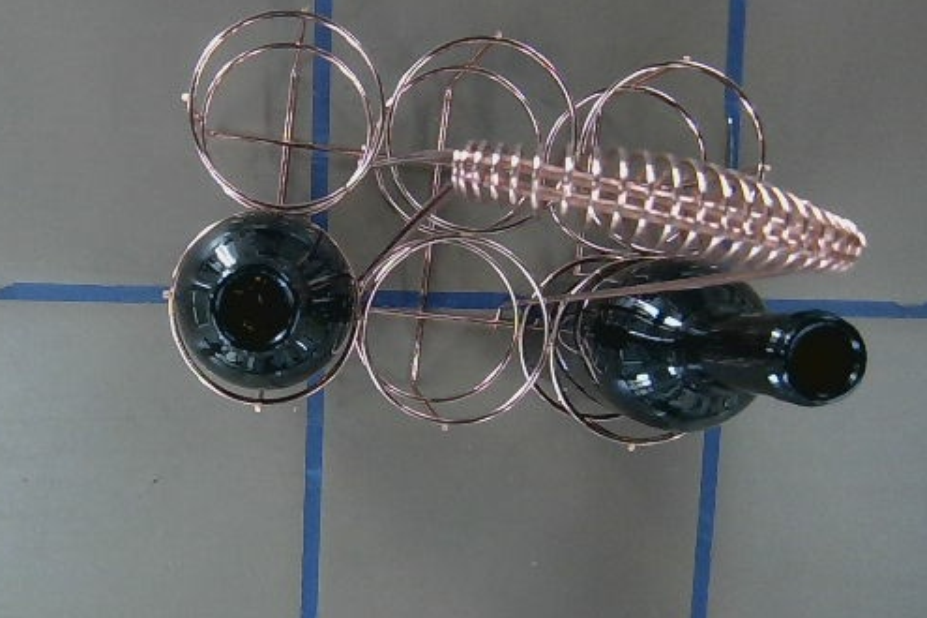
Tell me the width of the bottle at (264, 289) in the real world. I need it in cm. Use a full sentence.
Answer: In reality, the bottle at (264, 289) is 7.5 cm wide.
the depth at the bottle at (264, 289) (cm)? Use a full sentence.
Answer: The z-distance from the camera to the bottle at (264, 289) is 24.5 cm.
